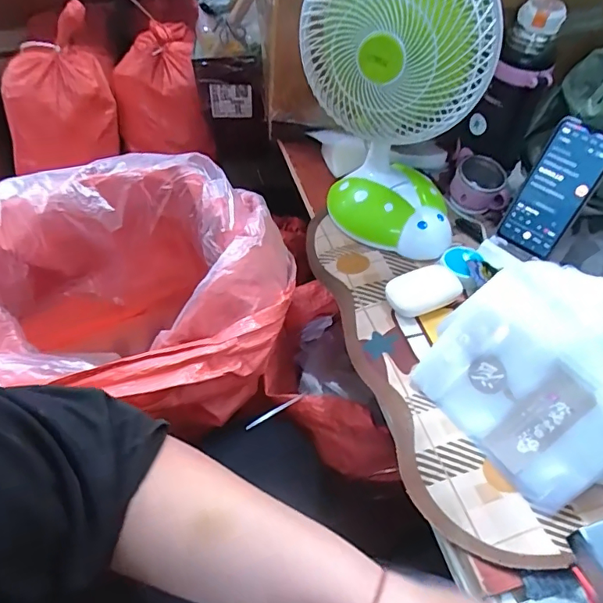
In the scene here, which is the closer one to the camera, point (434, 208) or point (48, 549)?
point (48, 549)

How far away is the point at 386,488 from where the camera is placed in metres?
0.779

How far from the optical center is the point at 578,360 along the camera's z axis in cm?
44.9

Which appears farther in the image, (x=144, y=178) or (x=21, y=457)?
(x=144, y=178)

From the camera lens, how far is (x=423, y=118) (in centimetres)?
56.3

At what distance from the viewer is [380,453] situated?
25.11 inches

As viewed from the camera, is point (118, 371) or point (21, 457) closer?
point (21, 457)

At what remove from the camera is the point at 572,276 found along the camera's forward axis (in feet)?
1.609

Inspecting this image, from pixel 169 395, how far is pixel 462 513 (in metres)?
0.306

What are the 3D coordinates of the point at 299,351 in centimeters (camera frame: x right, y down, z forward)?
(-0.3, 7.8, 77.4)

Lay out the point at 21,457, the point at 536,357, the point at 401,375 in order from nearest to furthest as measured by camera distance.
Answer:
the point at 21,457 → the point at 536,357 → the point at 401,375

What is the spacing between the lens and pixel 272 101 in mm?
789

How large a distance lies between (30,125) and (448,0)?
0.797 meters

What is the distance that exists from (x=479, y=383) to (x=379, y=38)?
35.8 centimetres

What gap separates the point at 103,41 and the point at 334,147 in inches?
27.46

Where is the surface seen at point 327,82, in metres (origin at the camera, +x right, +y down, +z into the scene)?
(0.030, -0.252, 0.563)

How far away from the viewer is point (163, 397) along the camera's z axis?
0.508m

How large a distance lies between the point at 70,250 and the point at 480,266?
51.1 centimetres

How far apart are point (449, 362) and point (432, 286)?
120 mm

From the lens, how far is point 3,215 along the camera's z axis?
1.813 ft

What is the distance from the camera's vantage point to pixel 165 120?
1.005 m

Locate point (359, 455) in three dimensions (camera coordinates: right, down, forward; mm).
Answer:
(78, 206, 653)

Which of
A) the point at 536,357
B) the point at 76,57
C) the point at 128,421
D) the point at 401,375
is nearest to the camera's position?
the point at 128,421
